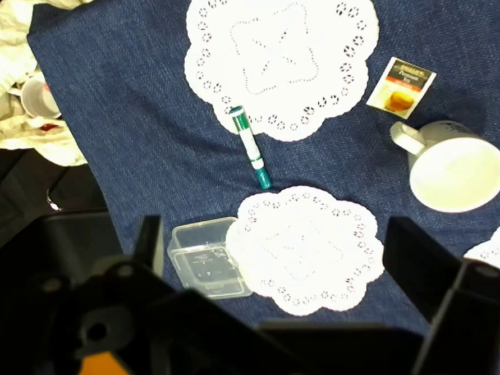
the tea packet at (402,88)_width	58 mm
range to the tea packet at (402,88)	521 mm
